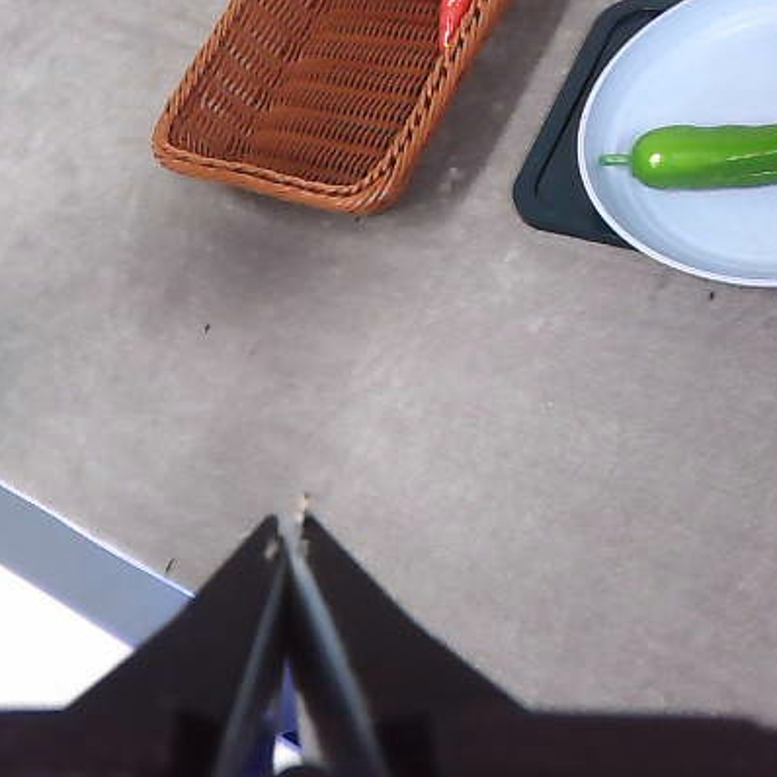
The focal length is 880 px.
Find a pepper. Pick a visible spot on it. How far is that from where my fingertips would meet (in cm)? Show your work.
Where the fingertips would meet: pixel (296, 579), depth ≈ 12.3 cm
Pepper: pixel (670, 157), depth ≈ 44.2 cm
Forward = object depth - fingertip depth = 44.2 - 12.3 = 31.9 cm
Right of the fingertips ≈ 19.0 cm
Down from the fingertips ≈ -13.5 cm
Total distance = √(forward² + right² + down²) = √(31.9² + 19.0² + (-13.5)²) = 39.5 cm
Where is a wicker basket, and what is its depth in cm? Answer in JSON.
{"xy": [309, 102], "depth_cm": 60.2}
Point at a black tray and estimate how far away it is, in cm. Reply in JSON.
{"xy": [553, 204], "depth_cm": 49.7}
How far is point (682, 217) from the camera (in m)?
0.459
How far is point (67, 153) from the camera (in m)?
0.720
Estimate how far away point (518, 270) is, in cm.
49.5
